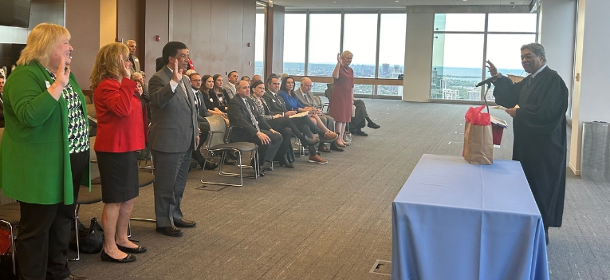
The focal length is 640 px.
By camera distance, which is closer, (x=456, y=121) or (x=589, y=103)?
(x=589, y=103)

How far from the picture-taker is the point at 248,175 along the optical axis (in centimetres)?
796

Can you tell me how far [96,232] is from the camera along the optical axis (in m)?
4.60

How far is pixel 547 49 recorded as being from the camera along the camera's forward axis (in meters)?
16.9

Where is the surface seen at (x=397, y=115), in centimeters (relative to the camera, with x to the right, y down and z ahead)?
(258, -69, 1782)

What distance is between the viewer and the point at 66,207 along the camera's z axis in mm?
3671

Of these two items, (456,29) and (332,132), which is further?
(456,29)

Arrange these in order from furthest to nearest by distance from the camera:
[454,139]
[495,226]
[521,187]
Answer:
[454,139] > [521,187] > [495,226]

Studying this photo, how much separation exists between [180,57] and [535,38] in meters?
19.9

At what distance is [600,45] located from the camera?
862 centimetres

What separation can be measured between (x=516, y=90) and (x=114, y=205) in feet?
11.0

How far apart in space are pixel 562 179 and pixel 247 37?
52.6 feet

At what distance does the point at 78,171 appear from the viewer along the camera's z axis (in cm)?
364

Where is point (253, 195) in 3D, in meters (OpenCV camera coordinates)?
(-0.55, 0.60, 6.82)

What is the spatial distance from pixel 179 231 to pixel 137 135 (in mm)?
1126

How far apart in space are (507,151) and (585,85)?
2394 millimetres

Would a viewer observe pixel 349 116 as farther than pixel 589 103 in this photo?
Yes

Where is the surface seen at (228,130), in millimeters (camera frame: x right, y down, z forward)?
(-981, -122, 8152)

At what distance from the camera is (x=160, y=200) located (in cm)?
504

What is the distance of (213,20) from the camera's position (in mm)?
17764

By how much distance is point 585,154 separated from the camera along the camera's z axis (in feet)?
27.7

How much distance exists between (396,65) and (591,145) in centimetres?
1731

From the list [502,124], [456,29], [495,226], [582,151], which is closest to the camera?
[495,226]
